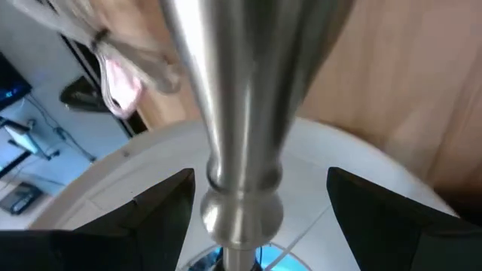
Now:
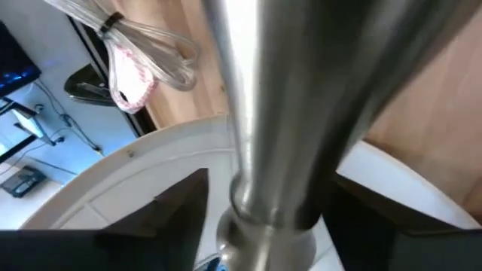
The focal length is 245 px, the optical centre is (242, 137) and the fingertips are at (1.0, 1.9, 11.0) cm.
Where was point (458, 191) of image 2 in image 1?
[421, 167]
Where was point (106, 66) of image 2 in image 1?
[98, 77]
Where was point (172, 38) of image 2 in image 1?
[157, 46]
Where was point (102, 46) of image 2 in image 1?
[94, 59]
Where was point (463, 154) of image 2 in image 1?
[420, 132]
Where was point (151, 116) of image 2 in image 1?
[143, 120]
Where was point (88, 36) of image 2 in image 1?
[81, 51]
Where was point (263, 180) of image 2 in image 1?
[230, 156]
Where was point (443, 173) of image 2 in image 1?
[406, 151]
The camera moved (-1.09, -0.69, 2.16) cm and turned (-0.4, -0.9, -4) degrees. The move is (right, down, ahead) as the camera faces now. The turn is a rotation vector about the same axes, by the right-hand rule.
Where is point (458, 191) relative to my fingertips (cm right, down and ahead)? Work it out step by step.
In image 1: (421, 167)
Lens distortion: small
Without the rotation = (421, 167) rotated by (0.4, 0.9, 4) degrees = (424, 178)
Shift in x = 424 - 458 = -34 px
Pixels from centre = 424 - 242 = 182 px
Depth = (focal length * move right - pixels from centre * move ahead) / shift = (245 * (-1.09) - 182 * 2.16) / (-34) = (-267.05 - 393.12) / (-34) = -660.17 / (-34) = 19.4 cm
Right of the camera: about 17.3 cm
Down from the camera: about 4.3 cm
Offset = (right, down, depth) - fingertips = (17.3, 4.3, 19.4) - (1.0, 1.9, 11.0) = (16.3, 2.4, 8.4) cm
Between the fingers? no
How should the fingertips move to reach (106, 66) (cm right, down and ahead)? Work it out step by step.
In image 1: (98, 77)
Lens distortion: small
Without the rotation = (98, 77) rotated by (0.4, 0.9, 4) degrees = (107, 66)
Shift in x = 107 - 106 = 1 px, too small to triangulate
Depth: about 23.9 cm
Right of the camera: about -13.4 cm
Down from the camera: about -7.0 cm
Offset = (right, down, depth) - fingertips = (-13.4, -7.0, 23.9) - (1.0, 1.9, 11.0) = (-14.4, -8.9, 12.9) cm
Between the fingers? no
